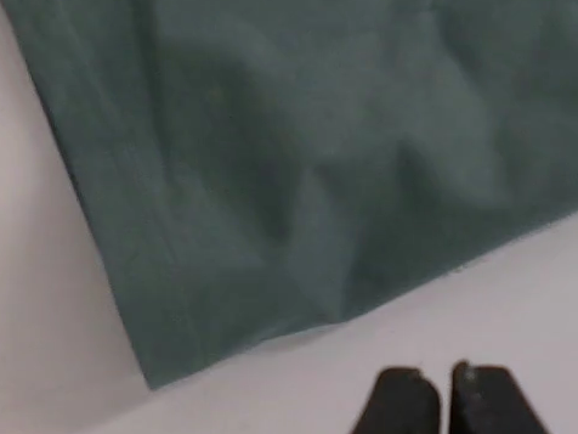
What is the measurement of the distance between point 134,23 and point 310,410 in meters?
0.17

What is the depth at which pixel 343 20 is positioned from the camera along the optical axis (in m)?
0.43

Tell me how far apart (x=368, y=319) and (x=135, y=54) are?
0.14 metres

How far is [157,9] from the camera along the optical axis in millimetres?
444

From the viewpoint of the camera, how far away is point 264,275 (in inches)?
16.41

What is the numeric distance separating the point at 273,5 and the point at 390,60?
0.175 ft

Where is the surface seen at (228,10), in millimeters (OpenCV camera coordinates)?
(-24, -83, 440)

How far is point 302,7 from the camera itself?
43.6cm

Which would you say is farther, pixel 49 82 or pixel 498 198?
pixel 49 82

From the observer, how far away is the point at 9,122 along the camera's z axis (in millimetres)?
443

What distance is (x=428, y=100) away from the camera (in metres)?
0.41

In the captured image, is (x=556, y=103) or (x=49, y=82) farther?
(x=49, y=82)

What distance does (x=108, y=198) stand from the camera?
0.43 m

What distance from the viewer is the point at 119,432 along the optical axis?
0.41 metres

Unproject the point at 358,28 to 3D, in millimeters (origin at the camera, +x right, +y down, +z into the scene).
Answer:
(27, -74, 429)

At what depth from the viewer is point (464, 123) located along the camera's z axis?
15.51 inches

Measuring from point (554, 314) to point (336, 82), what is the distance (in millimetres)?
123

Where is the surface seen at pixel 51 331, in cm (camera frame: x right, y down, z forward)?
(-8.7, 4.2, 42.3)

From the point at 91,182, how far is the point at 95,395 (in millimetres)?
80

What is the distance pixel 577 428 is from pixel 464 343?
5.1 centimetres
